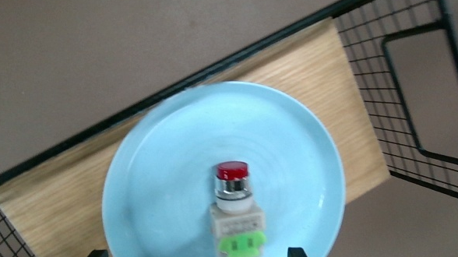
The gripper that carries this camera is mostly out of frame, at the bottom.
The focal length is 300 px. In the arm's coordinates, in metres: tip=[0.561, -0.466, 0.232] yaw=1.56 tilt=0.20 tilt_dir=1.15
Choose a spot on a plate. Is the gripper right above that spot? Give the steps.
Plate: pixel (158, 196)
Going straight down, the gripper lands at: (188, 205)
Error right in the image ≈ -0.022 m
Error up in the image ≈ 0.009 m
Image right, in the arm's axes = (cos(yaw), sin(yaw)) = (cos(1.56), sin(1.56)) = (0.011, 1.000)
Image up, in the arm's axes = (-sin(yaw), cos(yaw)) = (-1.000, 0.011)
Move = error right × image right + error up × image up = -0.022 × (0.011, 1.000) + 0.009 × (-1.000, 0.011) = (-0.009, -0.022) m
Target = tip + move = (0.561, -0.466) + (-0.009, -0.022) = (0.552, -0.488) m
Length of the move = √((-0.009)² + (-0.022)²) = 0.024 m
Lined up (within 0.02 m)? 0.024 ≥ 0.02, so no
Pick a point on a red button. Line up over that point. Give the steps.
Red button: pixel (229, 170)
Going straight down, the gripper lands at: (188, 205)
Error right in the image ≈ 0.028 m
Error up in the image ≈ 0.032 m
Image right, in the arm's axes = (cos(yaw), sin(yaw)) = (cos(1.56), sin(1.56)) = (0.011, 1.000)
Image up, in the arm's axes = (-sin(yaw), cos(yaw)) = (-1.000, 0.011)
Move = error right × image right + error up × image up = 0.028 × (0.011, 1.000) + 0.032 × (-1.000, 0.011) = (-0.032, 0.028) m
Target = tip + move = (0.561, -0.466) + (-0.032, 0.028) = (0.529, -0.438) m
Length of the move = √((-0.032)² + 0.028²) = 0.043 m
Already lined up (within 0.02 m)? 0.043 ≥ 0.02, so no
